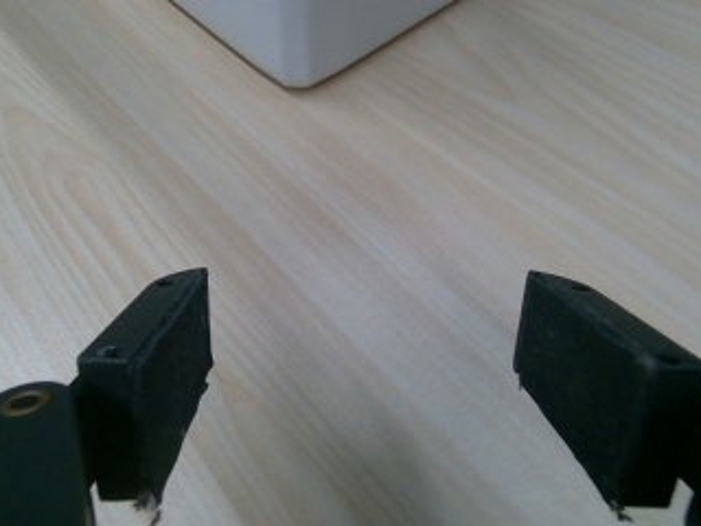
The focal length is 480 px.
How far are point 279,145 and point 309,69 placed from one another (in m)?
0.034

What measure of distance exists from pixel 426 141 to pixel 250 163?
2.89 inches

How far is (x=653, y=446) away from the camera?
0.070 meters

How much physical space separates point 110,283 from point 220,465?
0.074 metres

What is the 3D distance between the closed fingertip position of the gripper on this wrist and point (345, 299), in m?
0.052

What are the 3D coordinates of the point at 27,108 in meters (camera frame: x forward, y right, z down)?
(0.197, -0.141, -0.068)

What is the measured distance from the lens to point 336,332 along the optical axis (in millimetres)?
158

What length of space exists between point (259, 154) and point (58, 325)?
9.7 centimetres

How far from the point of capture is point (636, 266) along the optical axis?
0.588 ft

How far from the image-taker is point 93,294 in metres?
0.159

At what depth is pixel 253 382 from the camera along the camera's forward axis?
0.149 metres

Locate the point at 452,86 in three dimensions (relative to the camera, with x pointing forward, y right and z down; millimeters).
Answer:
(218, 46, -80)

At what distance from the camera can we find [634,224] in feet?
0.618

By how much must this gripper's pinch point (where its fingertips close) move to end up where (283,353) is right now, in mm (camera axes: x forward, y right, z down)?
(41, -23, 23)

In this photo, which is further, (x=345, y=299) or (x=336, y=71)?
(x=336, y=71)

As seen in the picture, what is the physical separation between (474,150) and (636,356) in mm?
145

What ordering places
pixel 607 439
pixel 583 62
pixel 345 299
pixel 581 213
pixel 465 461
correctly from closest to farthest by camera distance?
pixel 607 439, pixel 465 461, pixel 345 299, pixel 581 213, pixel 583 62

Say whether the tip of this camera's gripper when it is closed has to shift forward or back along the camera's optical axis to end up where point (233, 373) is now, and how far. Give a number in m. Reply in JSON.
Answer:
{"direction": "forward", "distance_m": 0.037}

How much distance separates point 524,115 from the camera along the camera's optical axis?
0.213 meters

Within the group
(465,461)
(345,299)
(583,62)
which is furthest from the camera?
(583,62)

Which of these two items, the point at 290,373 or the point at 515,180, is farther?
the point at 515,180

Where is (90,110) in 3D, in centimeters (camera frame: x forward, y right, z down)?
(19.8, -11.2, -6.6)

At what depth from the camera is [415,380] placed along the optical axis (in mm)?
153

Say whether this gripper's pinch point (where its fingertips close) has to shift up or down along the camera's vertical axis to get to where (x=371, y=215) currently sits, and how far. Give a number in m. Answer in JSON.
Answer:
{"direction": "up", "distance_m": 0.024}

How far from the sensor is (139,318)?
0.075 m

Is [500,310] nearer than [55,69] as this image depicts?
Yes

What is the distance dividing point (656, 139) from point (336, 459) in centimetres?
18.7
